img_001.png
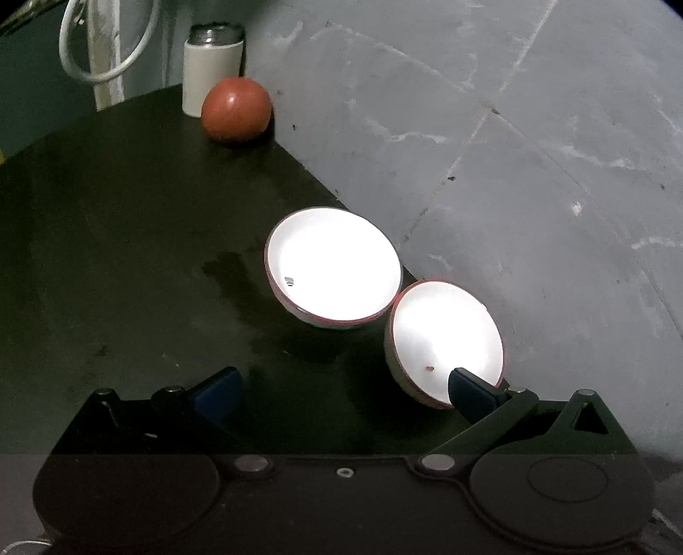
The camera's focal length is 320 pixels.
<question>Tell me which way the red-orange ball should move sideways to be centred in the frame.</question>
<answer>right</answer>
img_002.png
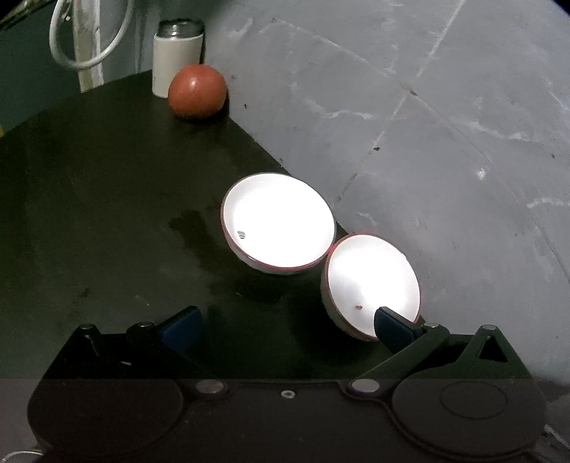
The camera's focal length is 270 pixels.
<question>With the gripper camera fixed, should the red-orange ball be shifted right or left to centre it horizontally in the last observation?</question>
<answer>right</answer>
